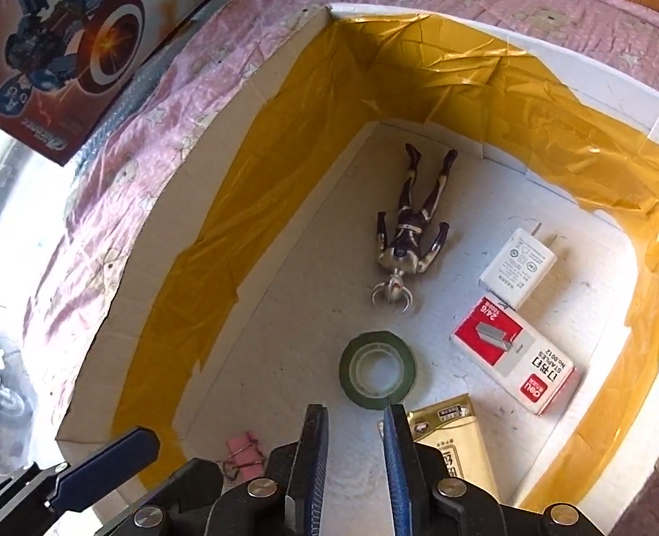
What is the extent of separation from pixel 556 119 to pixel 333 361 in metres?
0.204

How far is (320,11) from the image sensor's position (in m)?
0.189

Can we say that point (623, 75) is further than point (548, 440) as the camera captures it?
No

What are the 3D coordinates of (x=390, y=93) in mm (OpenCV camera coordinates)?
(41, -125, 242)

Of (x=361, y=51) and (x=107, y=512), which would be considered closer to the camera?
(x=107, y=512)

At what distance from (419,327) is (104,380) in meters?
0.195

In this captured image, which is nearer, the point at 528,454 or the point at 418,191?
the point at 528,454

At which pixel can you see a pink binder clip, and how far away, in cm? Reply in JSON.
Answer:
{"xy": [244, 445], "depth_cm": 23.4}

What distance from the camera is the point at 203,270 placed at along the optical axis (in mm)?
219

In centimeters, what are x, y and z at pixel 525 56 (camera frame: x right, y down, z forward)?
(9.3, -10.8, 14.4)

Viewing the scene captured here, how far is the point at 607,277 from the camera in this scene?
19.3 centimetres

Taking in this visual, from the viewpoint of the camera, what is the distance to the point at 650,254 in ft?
0.510

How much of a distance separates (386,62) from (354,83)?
3.4 centimetres

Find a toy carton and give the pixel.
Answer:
[84,34]

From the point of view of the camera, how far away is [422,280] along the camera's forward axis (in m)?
0.237

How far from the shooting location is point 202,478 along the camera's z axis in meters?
0.112

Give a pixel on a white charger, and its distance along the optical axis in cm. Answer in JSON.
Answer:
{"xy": [519, 267], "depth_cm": 19.8}

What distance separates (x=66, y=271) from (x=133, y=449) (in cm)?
38.0

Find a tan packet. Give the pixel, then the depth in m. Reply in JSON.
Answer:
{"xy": [446, 427], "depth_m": 0.178}

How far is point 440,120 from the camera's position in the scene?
0.785 ft

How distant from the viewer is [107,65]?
1.490ft

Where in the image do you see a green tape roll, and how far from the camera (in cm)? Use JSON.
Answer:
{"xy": [378, 369], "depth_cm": 22.5}
